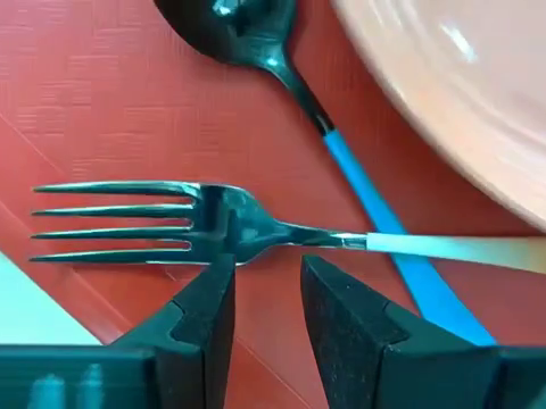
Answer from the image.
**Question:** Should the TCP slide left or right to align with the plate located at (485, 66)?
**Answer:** right

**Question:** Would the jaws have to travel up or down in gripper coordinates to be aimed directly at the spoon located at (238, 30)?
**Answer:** up

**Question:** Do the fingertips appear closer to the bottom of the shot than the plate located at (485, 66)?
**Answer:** yes

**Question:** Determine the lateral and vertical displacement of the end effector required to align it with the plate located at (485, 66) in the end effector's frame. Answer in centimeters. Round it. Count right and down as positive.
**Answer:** 7, -6

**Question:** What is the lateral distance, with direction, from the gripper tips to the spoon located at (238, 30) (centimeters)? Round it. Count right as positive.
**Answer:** -1

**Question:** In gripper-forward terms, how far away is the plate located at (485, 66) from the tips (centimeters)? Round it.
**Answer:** 3

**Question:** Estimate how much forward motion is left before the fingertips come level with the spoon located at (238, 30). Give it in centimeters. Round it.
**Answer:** 3

